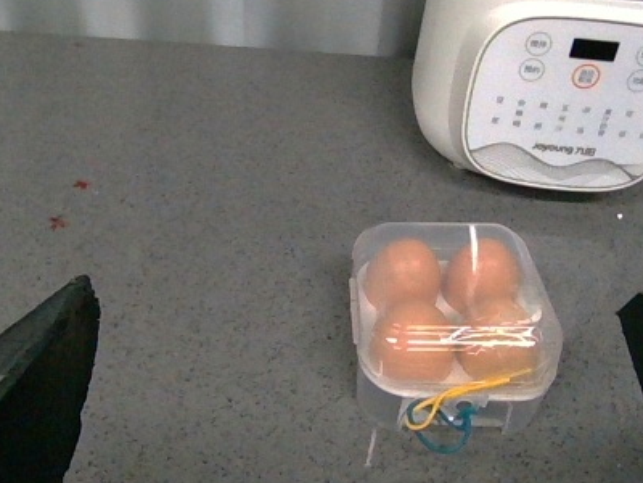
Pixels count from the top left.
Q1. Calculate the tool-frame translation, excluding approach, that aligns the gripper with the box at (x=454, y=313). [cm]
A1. right: 7.1 centimetres, down: 16.9 centimetres

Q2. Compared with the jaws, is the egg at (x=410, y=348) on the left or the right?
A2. right

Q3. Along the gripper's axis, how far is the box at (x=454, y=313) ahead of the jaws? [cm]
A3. approximately 17.9 centimetres

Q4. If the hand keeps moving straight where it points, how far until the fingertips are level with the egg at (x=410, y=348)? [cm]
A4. approximately 14.4 centimetres

